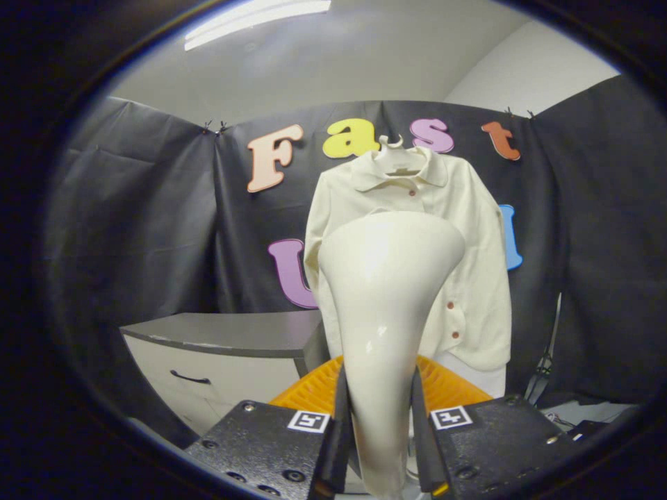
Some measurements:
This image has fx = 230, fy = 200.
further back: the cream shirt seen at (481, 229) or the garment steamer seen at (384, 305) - The cream shirt.
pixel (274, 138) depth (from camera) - 35in.
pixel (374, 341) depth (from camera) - 4in.
